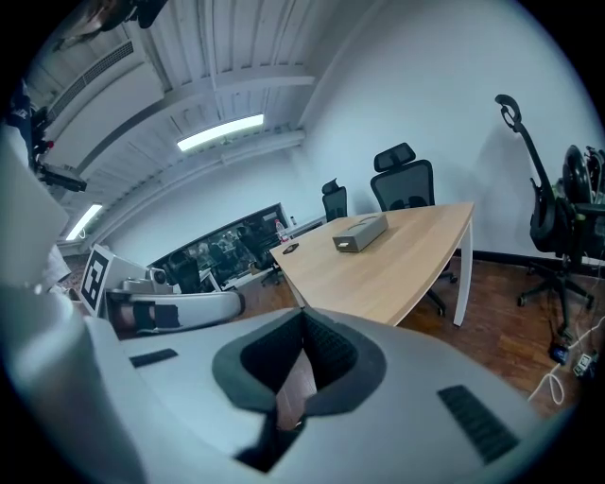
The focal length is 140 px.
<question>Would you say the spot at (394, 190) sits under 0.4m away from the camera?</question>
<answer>nope</answer>
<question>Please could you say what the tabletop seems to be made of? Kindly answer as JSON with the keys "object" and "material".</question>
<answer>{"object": "tabletop", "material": "wood or wood-effect board"}</answer>
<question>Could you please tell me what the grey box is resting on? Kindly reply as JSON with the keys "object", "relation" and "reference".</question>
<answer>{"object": "grey box", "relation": "on", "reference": "table"}</answer>
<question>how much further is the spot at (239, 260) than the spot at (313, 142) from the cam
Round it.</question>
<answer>The spot at (239, 260) is 0.8m farther back.</answer>
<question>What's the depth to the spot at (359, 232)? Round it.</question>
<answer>I'd say 0.5m.</answer>
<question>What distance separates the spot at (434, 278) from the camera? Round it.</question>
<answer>It's about 0.2m away.</answer>
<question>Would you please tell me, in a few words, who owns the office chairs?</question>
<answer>Sorry, the photo can't show that.</answer>
